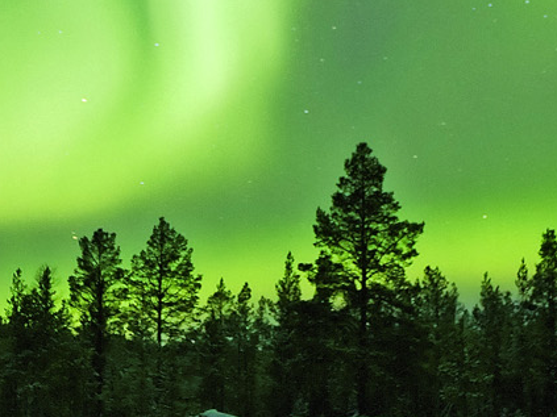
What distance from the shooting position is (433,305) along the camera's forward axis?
70.3 m

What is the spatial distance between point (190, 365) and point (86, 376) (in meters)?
22.0

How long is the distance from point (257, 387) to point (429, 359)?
76.3 feet

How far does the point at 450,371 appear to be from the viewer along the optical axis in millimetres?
56541

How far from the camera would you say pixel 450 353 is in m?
57.7

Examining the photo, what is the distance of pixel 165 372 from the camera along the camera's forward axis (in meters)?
57.9

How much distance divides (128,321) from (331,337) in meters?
11.6

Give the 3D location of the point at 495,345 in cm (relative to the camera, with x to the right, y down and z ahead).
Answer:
(1280, 819, 6561)

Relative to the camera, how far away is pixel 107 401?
47845 mm

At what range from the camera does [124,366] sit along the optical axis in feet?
204

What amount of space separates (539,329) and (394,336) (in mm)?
18929

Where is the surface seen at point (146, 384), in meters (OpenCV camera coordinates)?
(-7.11, 9.45, 58.17)

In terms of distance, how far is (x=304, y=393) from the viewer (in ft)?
177

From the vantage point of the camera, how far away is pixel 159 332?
50123mm

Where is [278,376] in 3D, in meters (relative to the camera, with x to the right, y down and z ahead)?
(-0.09, 9.29, 60.10)

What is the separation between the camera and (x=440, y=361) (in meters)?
56.7

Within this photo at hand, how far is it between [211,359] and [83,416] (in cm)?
1092
